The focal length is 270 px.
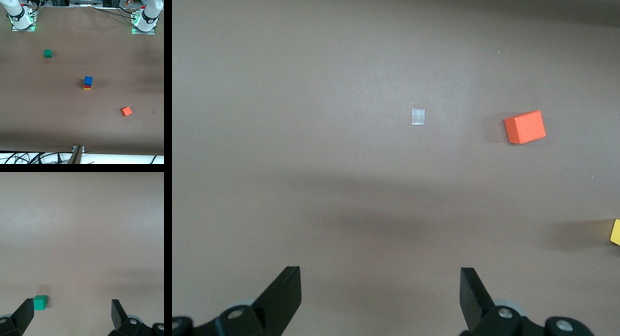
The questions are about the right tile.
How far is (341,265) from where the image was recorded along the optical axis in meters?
0.565

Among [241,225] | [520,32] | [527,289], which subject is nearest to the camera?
[520,32]

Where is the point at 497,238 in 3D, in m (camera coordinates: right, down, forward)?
(0.207, 0.141, 0.565)

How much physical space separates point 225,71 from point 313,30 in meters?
0.183

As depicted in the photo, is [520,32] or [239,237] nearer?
[520,32]

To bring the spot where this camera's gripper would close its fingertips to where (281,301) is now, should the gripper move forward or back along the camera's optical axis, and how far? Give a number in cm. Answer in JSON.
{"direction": "back", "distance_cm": 3.9}

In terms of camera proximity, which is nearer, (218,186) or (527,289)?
(218,186)

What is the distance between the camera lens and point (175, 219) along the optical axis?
54.3cm

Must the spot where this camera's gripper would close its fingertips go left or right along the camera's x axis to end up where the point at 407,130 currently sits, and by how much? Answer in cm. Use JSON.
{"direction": "right", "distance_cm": 3.0}

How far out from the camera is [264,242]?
554 mm

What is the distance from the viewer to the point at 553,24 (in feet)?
1.667

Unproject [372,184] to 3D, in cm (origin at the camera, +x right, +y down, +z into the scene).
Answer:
(-5.1, 2.7, 54.2)

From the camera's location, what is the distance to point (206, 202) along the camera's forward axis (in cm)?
53.9

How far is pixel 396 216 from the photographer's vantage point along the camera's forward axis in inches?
21.76

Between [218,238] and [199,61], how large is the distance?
34.6 centimetres

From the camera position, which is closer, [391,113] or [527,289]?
[391,113]

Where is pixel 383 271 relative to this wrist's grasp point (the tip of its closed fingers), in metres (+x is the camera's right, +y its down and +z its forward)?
(-0.022, 0.150, 0.405)

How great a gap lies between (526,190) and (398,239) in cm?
27.9

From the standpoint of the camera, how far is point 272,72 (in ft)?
1.663

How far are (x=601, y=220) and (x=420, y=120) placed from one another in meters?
0.438

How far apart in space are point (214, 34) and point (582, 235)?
2.717ft

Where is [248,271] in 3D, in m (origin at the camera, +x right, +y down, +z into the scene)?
(-0.314, 0.211, 0.562)

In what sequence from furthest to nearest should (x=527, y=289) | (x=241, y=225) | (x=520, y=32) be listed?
(x=527, y=289)
(x=241, y=225)
(x=520, y=32)

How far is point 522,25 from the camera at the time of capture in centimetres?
50.7

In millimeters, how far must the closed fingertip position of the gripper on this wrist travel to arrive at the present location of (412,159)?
385

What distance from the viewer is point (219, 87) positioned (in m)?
0.508

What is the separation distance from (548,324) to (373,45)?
0.510 meters
